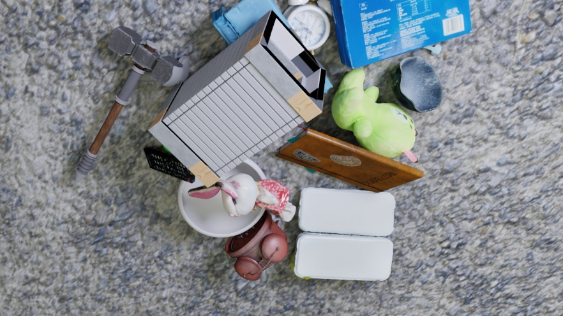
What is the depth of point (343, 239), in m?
1.177
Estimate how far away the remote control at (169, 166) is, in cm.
111.9
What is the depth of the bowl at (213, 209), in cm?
115.1
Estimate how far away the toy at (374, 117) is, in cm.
108.9
